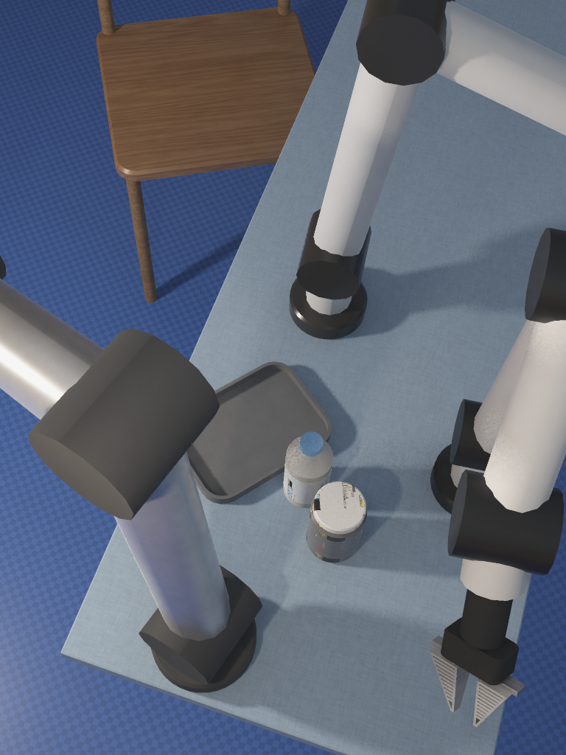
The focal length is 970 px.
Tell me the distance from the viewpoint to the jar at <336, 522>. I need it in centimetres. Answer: 123 centimeters
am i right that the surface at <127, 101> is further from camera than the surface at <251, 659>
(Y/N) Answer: Y
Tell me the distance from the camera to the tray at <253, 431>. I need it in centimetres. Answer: 143 centimeters
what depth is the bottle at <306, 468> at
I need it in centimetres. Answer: 127 centimeters
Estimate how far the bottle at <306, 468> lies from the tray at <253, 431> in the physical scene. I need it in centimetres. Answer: 17 centimeters
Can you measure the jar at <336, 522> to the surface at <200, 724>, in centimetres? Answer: 79 centimeters
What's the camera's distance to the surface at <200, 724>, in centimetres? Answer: 182 centimeters
